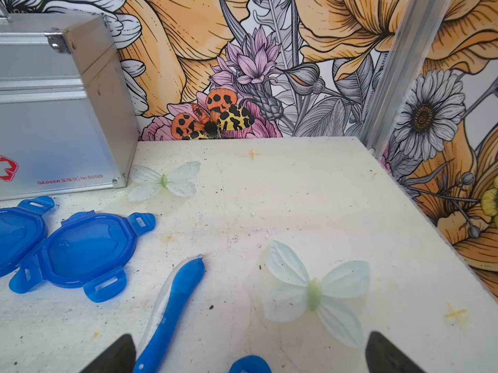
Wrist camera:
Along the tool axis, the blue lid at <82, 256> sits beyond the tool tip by 12.3 cm.
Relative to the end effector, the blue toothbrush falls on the left.
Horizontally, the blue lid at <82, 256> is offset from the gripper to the left.
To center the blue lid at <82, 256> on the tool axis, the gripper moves 16.7 cm to the left and 5.1 cm down.
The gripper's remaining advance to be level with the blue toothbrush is 10.5 cm.
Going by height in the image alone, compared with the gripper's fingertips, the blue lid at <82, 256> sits higher.
